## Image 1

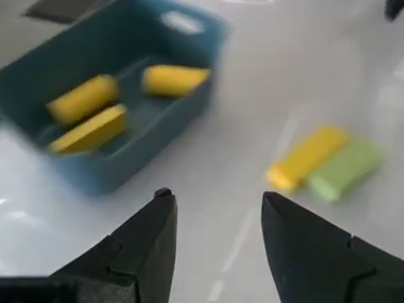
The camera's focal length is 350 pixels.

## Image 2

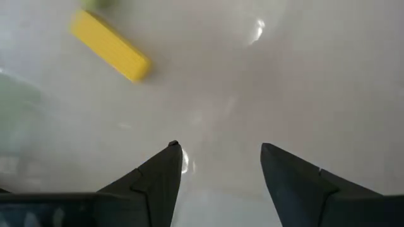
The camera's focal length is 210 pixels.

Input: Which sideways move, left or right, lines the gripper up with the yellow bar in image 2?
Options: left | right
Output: left
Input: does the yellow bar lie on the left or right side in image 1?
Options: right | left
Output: right
